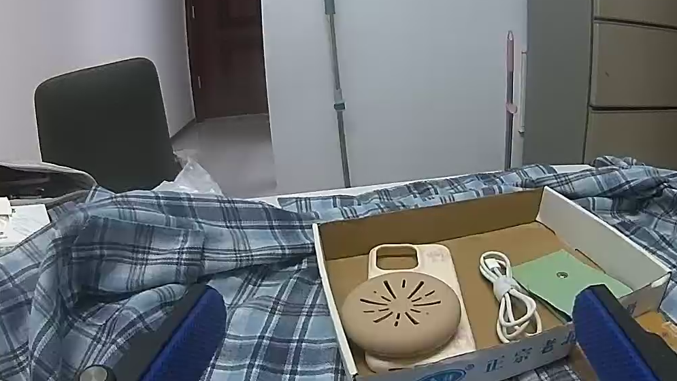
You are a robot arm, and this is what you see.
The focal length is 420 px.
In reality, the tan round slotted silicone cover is 3.1 in wide.
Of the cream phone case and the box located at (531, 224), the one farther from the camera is the box.
